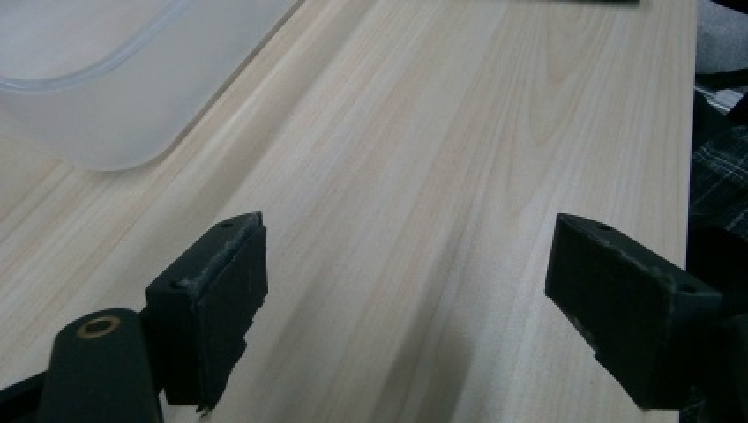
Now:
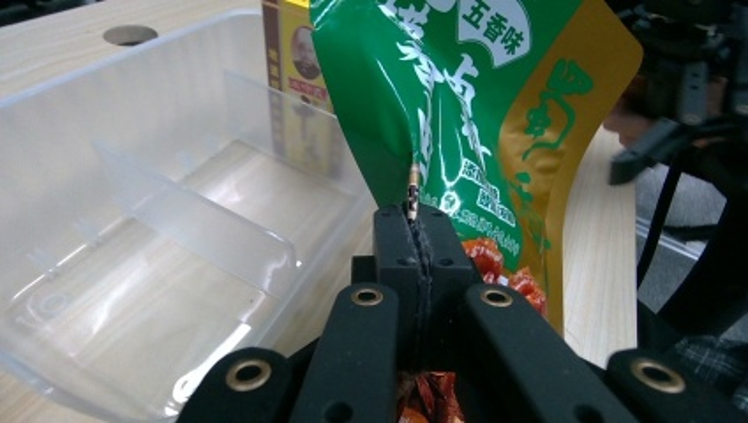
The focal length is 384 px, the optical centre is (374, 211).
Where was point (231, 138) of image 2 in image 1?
out of view
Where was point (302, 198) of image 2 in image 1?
out of view
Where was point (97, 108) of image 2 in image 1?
out of view
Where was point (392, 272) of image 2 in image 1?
on the gripper
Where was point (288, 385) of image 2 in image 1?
on the gripper
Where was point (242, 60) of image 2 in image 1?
out of view
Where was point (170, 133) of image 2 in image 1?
out of view
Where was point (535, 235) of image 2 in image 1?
out of view
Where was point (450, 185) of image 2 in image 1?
out of view
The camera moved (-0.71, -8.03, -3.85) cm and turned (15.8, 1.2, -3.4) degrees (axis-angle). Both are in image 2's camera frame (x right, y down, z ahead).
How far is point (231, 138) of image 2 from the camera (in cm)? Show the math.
Same point in image 1: out of view, so can't triangulate
Depth ≈ 30.5 cm
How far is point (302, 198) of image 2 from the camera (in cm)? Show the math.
Same point in image 1: out of view, so can't triangulate
Depth ≈ 28.1 cm
